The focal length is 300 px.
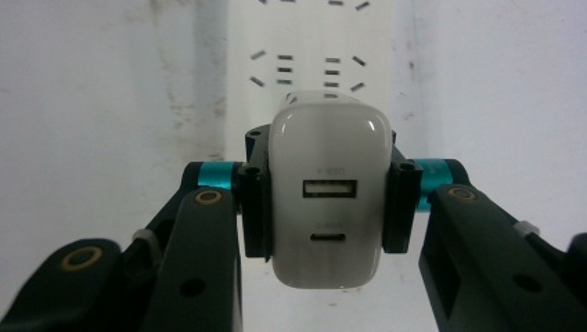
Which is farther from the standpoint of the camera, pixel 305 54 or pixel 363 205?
pixel 305 54

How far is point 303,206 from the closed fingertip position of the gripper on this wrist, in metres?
0.030

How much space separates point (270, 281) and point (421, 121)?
147mm

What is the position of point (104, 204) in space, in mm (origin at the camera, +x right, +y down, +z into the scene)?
(-121, 25, 191)

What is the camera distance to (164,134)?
0.188 meters

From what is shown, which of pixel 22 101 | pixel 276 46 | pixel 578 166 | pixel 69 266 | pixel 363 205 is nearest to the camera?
pixel 69 266

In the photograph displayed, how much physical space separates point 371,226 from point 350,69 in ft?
0.333

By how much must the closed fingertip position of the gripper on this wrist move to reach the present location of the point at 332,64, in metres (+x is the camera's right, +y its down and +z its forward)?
(0.012, -0.060, 0.048)

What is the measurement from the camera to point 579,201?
0.210m

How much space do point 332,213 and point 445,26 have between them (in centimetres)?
17.0

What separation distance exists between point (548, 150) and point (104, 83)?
293 millimetres

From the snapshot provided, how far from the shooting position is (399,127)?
7.73 inches

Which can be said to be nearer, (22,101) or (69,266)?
(69,266)

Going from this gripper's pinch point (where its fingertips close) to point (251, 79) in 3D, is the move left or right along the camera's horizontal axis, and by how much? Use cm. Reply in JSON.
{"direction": "left", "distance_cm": 3.1}

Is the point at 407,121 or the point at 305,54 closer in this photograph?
the point at 305,54

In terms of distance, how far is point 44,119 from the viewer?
0.183m

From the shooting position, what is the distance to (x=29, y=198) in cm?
18.9

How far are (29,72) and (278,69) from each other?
0.152 m

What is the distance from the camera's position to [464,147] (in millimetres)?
200

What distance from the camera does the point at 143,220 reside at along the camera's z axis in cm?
19.4

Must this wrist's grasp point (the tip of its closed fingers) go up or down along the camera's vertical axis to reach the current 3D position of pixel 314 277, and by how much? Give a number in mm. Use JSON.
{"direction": "down", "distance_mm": 28}

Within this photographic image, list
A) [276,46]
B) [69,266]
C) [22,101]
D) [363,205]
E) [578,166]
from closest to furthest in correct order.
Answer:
[69,266] → [363,205] → [276,46] → [22,101] → [578,166]

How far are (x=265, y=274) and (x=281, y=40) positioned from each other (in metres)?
0.147

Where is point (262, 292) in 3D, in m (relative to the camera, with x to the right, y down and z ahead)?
(-0.021, 0.087, 0.205)

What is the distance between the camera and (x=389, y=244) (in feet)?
0.292

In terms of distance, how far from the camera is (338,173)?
81 mm

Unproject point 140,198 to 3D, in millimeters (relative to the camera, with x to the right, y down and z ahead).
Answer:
(-98, 21, 192)
